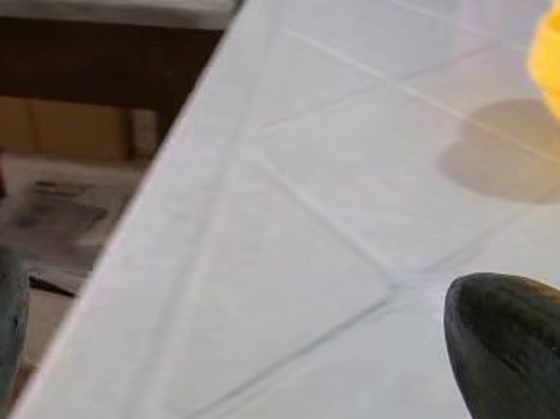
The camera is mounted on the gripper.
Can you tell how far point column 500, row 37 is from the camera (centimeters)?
41.8 centimeters
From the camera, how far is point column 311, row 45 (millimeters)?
390 millimeters
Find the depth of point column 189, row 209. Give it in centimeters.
23.0 centimeters
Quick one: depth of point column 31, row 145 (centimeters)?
110.7 centimeters
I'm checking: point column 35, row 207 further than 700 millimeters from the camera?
Yes
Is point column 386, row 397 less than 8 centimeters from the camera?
No
